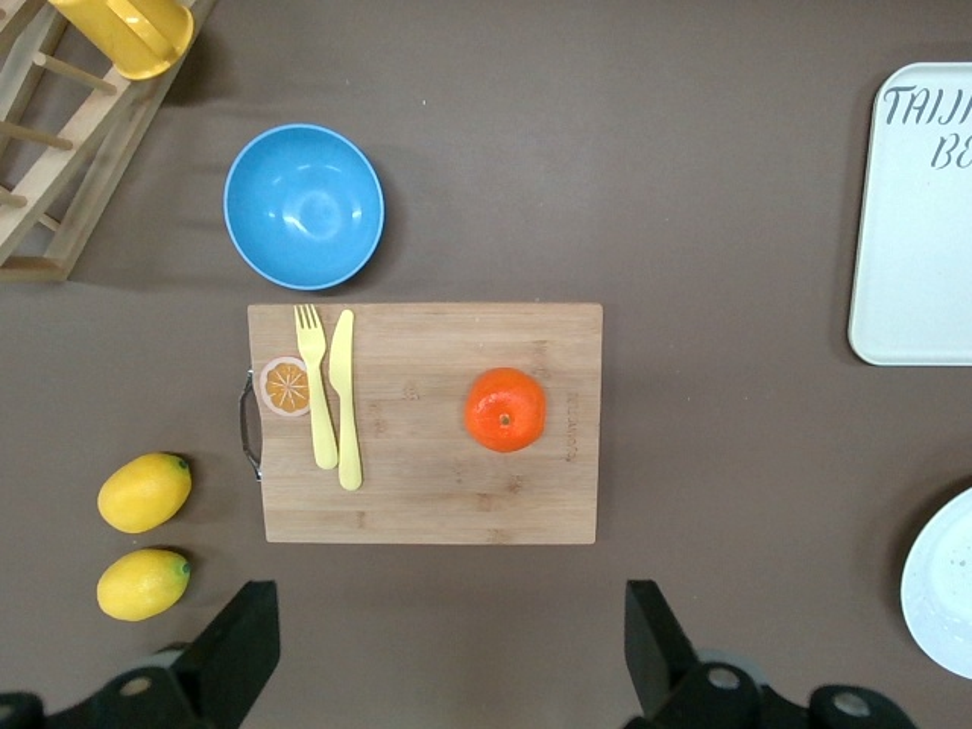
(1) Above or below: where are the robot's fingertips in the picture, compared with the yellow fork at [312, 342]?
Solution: In the picture, the robot's fingertips are below the yellow fork at [312, 342].
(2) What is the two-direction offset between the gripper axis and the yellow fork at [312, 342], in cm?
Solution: The gripper should go 15.6 centimeters to the left and 5.5 centimeters up.
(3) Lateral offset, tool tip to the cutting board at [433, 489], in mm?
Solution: Looks like 46 millimeters to the left.
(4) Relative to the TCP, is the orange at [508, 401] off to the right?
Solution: yes
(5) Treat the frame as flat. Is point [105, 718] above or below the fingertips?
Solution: Point [105, 718] appears below the fingertips in the frame.
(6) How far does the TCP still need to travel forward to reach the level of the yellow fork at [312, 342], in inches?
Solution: 15.3 inches.
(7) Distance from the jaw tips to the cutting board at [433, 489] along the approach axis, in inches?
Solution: Roughly 15.9 inches ahead of the tips.
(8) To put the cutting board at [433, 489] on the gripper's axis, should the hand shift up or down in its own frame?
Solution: It's down in the gripper's frame.
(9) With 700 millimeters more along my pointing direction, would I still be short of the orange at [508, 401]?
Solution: no
